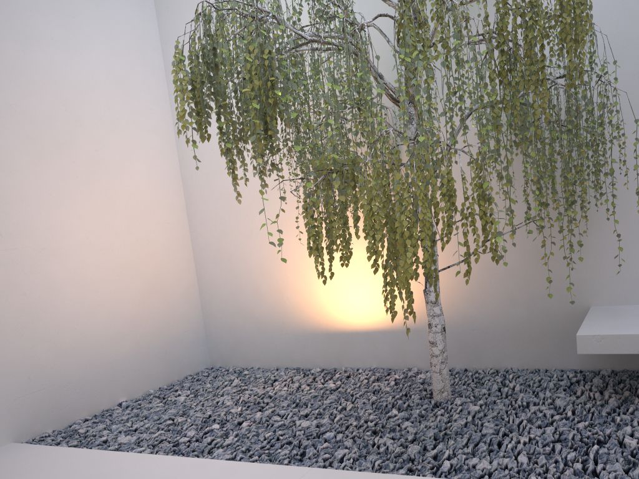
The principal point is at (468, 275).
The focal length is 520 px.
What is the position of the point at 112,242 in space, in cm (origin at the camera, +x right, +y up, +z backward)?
(-251, 23, -370)

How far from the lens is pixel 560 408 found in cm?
284

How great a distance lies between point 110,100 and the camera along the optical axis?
12.2ft

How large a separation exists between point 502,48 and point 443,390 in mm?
1879

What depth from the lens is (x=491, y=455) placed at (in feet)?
7.84

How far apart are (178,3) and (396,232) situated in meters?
3.37

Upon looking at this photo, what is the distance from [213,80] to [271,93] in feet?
0.82

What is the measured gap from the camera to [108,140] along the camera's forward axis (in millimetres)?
3710

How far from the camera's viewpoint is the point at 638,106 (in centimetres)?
306

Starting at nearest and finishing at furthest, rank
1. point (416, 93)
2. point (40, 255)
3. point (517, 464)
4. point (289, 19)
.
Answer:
1. point (416, 93)
2. point (517, 464)
3. point (289, 19)
4. point (40, 255)

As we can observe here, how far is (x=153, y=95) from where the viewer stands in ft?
13.3

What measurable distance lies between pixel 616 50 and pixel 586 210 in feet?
3.06

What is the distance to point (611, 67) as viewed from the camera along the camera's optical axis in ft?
10.1

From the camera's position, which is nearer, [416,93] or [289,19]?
[416,93]

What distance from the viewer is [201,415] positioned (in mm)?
3301

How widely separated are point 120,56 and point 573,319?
3768mm

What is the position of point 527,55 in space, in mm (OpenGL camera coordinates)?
(231, 905, -2159)

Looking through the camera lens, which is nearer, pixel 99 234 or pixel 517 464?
pixel 517 464

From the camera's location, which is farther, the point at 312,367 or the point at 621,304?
the point at 312,367

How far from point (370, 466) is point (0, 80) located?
3.19 meters

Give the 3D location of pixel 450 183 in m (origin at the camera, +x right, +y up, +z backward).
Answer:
(-0.07, 0.33, -1.92)

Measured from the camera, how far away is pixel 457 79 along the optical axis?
7.12 ft

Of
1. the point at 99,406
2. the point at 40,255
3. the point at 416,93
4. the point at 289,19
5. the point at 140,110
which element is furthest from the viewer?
the point at 140,110
